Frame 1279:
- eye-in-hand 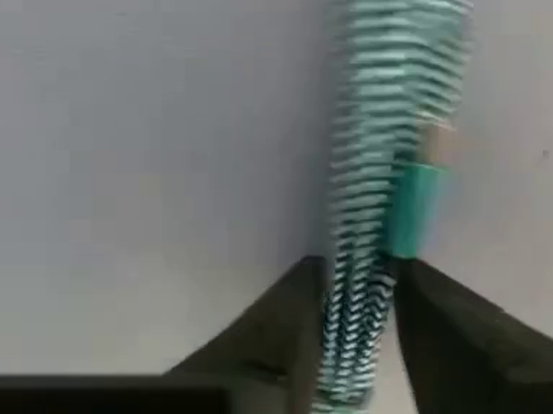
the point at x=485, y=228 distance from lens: 105 millimeters
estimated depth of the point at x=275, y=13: 92 millimeters
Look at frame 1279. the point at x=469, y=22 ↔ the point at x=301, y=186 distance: 49 millimeters
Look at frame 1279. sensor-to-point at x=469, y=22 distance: 89 millimeters
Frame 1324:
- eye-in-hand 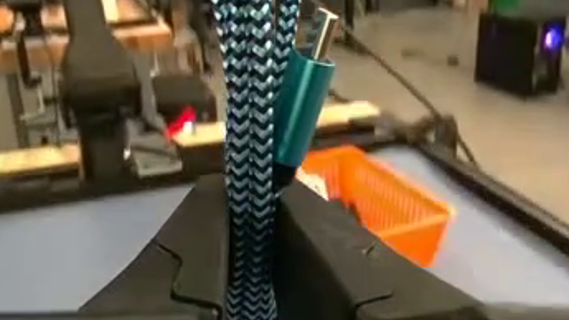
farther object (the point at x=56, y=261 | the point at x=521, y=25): the point at x=521, y=25
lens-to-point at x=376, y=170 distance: 521 millimeters
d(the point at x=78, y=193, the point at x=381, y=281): 564 millimeters
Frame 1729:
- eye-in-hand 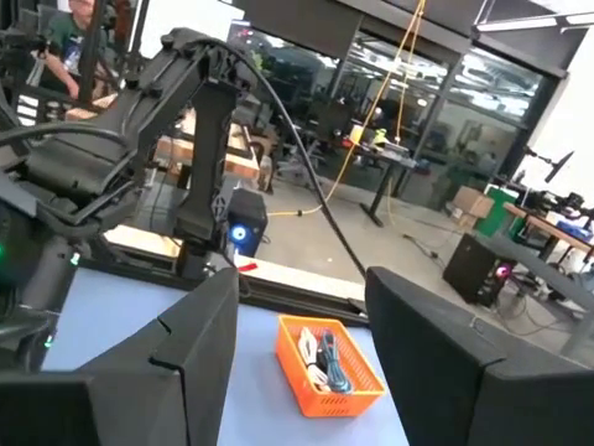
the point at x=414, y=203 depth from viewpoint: 5423 millimeters
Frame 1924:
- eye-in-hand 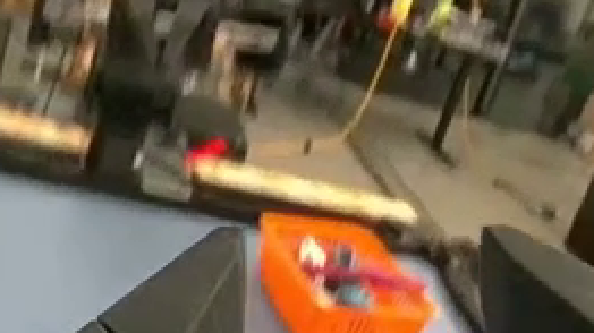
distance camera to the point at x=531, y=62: 5149 millimeters
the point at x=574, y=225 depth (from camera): 3728 millimeters
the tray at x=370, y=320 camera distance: 594 millimeters
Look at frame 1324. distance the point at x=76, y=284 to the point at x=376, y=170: 289 millimeters
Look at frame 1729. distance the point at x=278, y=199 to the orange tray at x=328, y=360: 3678 millimeters
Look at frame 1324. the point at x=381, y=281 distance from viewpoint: 68 millimeters
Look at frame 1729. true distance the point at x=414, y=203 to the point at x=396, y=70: 1741 millimeters
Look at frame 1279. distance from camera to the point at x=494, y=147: 98 millimeters
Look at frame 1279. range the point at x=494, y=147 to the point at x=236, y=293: 68 millimeters
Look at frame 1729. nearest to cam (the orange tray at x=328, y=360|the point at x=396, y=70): the orange tray at x=328, y=360
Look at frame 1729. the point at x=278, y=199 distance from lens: 4217 millimeters
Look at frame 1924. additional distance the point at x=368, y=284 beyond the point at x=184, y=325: 599 millimeters
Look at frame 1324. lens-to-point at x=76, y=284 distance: 443 millimeters
